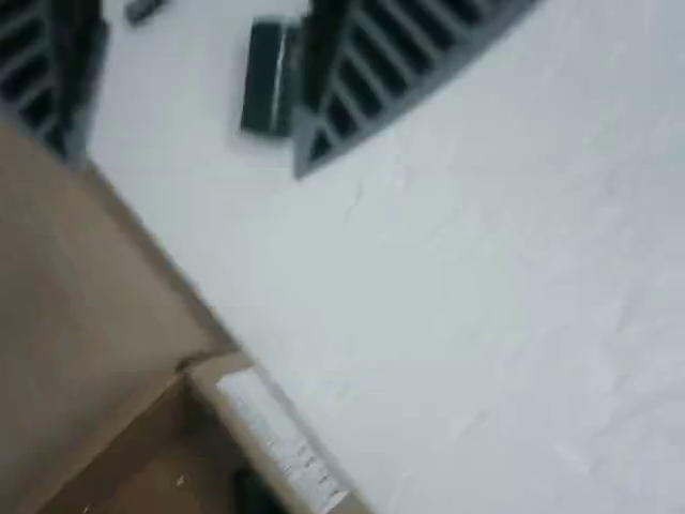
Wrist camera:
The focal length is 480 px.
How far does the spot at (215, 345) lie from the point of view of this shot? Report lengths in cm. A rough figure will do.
approx. 30 centimeters
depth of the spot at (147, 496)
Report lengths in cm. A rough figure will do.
approx. 27 centimeters
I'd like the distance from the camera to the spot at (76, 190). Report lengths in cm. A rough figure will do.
approx. 29 centimeters
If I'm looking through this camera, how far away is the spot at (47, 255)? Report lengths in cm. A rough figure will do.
approx. 28 centimeters
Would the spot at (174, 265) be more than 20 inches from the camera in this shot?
no
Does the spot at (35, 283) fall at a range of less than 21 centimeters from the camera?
no
